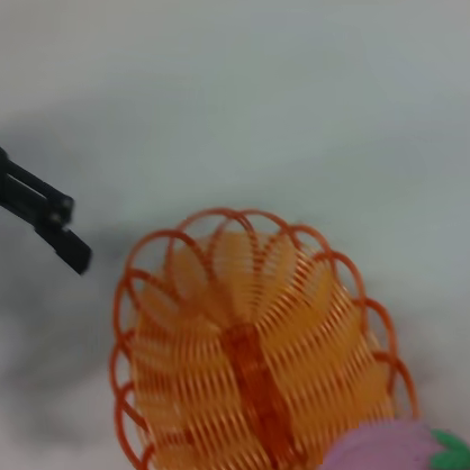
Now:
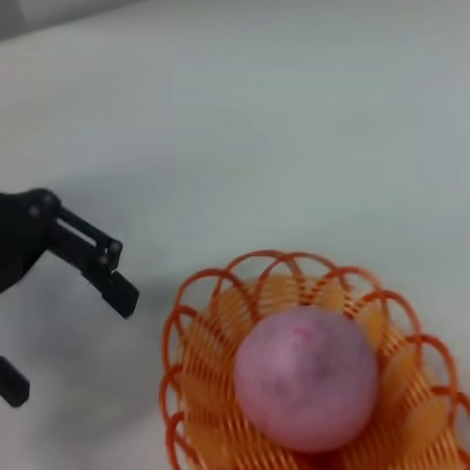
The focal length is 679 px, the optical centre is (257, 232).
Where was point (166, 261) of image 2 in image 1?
[123, 209]
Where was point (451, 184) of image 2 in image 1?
[412, 126]
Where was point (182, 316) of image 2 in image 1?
[135, 280]
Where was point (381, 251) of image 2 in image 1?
[338, 199]
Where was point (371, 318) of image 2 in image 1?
[321, 278]
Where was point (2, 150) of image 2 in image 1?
out of view
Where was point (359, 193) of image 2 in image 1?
[319, 135]
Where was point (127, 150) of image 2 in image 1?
[81, 83]
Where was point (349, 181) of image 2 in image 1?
[309, 121]
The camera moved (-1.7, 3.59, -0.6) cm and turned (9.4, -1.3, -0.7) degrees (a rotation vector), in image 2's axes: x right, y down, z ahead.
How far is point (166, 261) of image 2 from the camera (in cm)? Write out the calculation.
In image 1: (123, 209)
Lens distortion: small
Corrected for the turn = (123, 209) rotated by (-9.4, 1.3, 0.7) degrees = (138, 319)
Parallax in y = 319 - 261 = 58 px
Pixels from centre = 319 - 232 = 87 px
Depth = (focal length · move down - pixels from centre · move ahead) / parallax = (679 · 3.59 - 87 · (-0.6)) / 58 = (2437.61 - (-52.2)) / 58 = 2489.81 / 58 = 42.9 cm
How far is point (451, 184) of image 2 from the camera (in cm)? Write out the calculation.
In image 1: (412, 126)
Lens distortion: small
Corrected for the turn = (412, 126) rotated by (-9.4, 1.3, 0.7) degrees = (427, 240)
Parallax in y = 240 - 184 = 56 px
Pixels from centre = 240 - 232 = 8 px
Depth = (focal length · move down - pixels from centre · move ahead) / parallax = (679 · 3.59 - 8 · (-0.6)) / 56 = (2437.61 - (-4.8)) / 56 = 2442.41 / 56 = 43.6 cm
